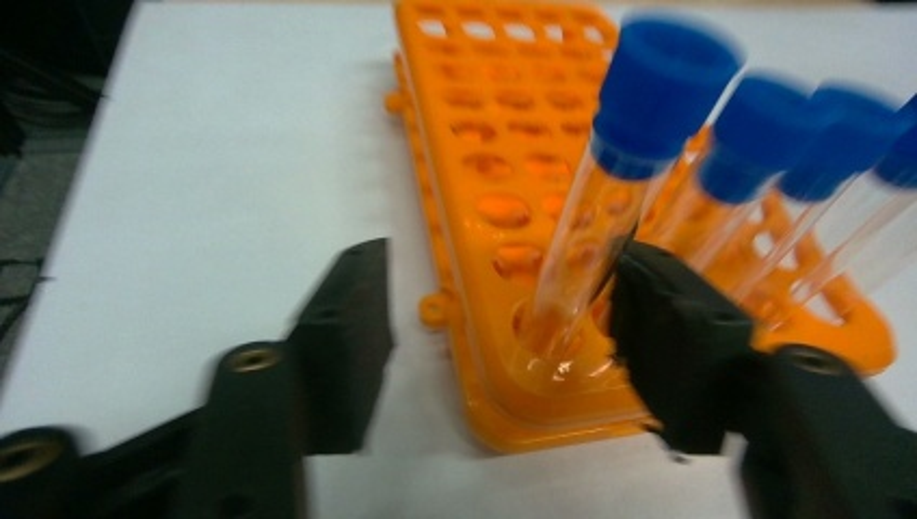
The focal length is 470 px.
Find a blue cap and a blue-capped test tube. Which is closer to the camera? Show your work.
Blue cap: pixel (675, 61), depth ≈ 5.4 cm
Blue-capped test tube: pixel (768, 124), depth ≈ 7.5 cm
Compare the depths: 5.4 < 7.5
Answer: blue cap
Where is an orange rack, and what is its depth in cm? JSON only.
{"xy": [500, 61], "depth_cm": 22.5}
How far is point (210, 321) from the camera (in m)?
0.17
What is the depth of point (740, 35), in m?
0.41
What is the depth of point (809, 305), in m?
0.14
